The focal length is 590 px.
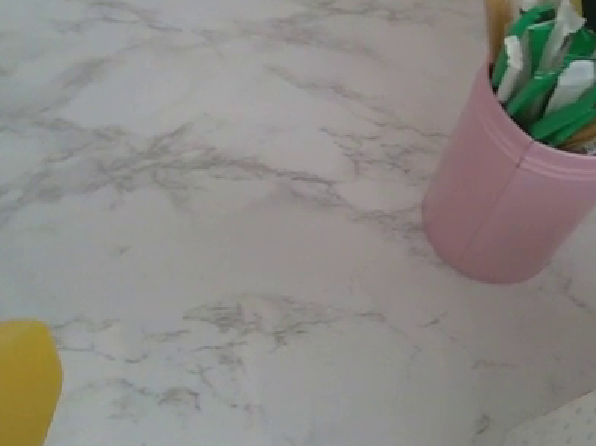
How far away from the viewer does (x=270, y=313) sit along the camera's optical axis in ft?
1.330

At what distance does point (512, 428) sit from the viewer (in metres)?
0.373

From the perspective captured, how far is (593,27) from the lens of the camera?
0.790ft

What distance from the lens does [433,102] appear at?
1.656 feet

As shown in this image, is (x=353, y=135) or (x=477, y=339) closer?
(x=477, y=339)

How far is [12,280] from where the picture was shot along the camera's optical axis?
1.345ft

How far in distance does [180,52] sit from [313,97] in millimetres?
125

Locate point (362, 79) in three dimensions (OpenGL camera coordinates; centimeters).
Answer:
(5.7, 12.8, -51.4)

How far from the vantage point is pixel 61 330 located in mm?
395

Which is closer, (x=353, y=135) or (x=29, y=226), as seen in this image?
(x=29, y=226)

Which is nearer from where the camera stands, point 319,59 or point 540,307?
point 540,307

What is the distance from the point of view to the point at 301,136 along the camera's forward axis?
480mm

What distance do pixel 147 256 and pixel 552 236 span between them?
27.3 centimetres

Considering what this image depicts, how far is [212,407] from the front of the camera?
37.5cm

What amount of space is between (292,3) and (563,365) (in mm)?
395

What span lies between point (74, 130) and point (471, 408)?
35.5 cm

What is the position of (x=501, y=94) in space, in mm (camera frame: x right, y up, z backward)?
(106, 67, -295)
